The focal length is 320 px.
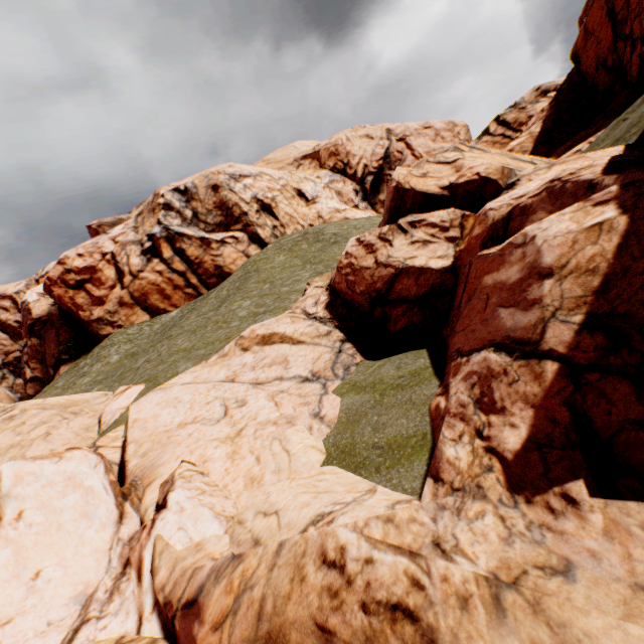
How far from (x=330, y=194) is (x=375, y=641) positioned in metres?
53.6

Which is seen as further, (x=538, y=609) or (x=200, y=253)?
(x=200, y=253)

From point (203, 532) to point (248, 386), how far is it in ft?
19.3

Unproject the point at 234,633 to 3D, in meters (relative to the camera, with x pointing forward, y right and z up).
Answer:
(4.46, -1.21, -4.31)

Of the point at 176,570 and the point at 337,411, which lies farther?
the point at 337,411

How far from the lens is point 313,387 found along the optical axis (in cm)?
1181

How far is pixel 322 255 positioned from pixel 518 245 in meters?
22.2

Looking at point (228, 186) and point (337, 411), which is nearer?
point (337, 411)

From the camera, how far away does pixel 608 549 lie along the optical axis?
3646mm

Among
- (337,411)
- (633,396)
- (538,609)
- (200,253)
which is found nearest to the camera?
(538,609)

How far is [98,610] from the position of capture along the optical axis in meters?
5.79

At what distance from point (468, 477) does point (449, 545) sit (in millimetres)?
1321

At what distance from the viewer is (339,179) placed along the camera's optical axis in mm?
53062

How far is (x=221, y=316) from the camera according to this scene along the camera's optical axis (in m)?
23.2

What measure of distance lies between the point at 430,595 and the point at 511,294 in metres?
5.64

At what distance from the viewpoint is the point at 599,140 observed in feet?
59.2

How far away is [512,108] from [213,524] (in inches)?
2916

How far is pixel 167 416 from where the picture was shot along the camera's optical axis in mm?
10711

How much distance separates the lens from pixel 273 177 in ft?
147

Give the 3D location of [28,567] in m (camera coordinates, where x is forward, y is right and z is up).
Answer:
(6.11, -5.57, -4.65)

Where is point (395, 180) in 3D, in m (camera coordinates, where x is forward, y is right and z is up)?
(14.57, 3.35, 6.40)

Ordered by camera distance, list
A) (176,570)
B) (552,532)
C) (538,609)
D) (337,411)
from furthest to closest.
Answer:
(337,411) → (176,570) → (552,532) → (538,609)

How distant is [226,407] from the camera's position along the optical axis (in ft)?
36.4
